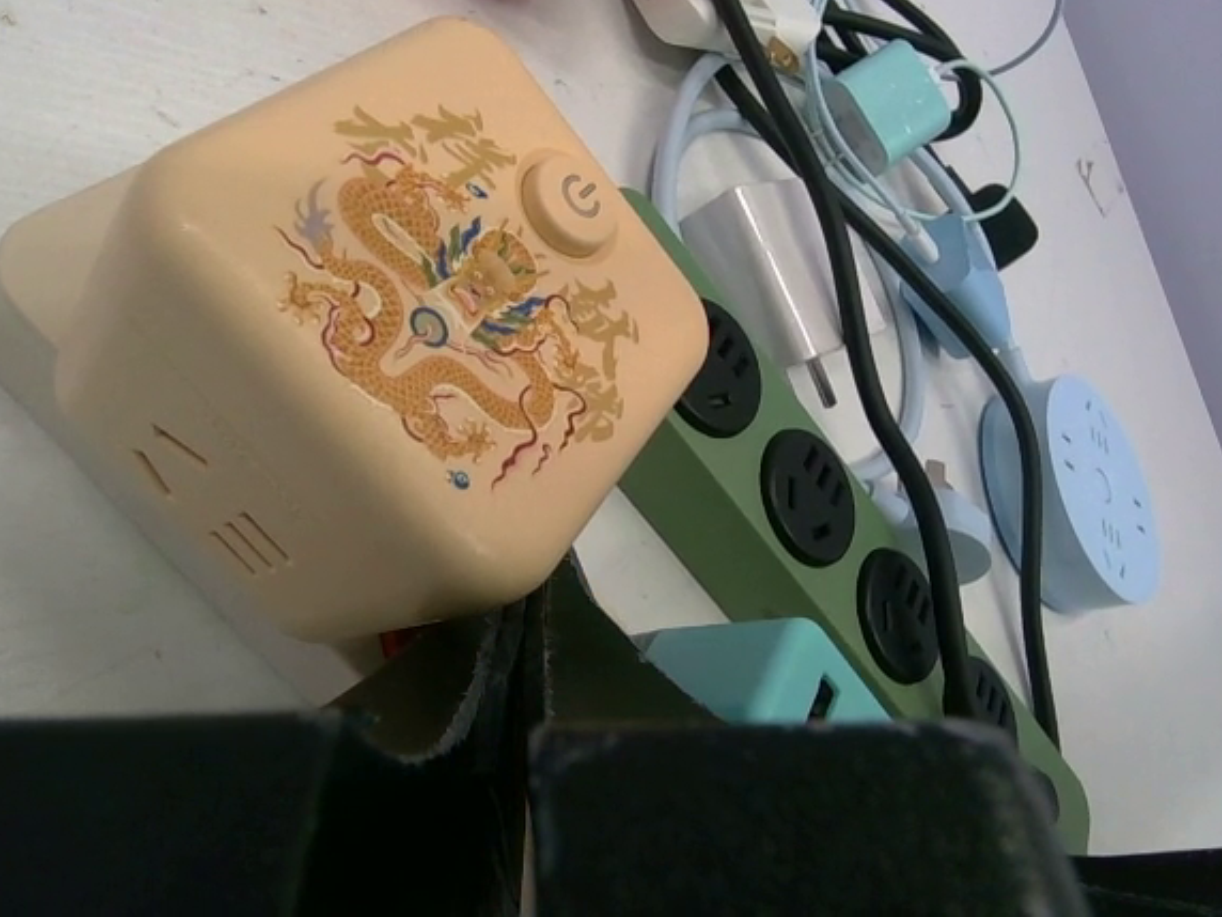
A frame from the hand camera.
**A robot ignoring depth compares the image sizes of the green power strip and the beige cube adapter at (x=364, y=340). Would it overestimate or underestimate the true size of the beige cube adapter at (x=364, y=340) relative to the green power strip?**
overestimate

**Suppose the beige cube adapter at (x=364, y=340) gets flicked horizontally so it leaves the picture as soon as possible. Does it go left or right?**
left

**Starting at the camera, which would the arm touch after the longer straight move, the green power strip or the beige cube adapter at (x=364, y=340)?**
the green power strip

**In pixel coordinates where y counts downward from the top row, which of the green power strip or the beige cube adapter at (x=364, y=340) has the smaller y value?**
the beige cube adapter

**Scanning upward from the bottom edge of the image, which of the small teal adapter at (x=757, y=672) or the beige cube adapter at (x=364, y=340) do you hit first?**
the small teal adapter

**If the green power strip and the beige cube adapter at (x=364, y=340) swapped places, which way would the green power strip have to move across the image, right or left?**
left

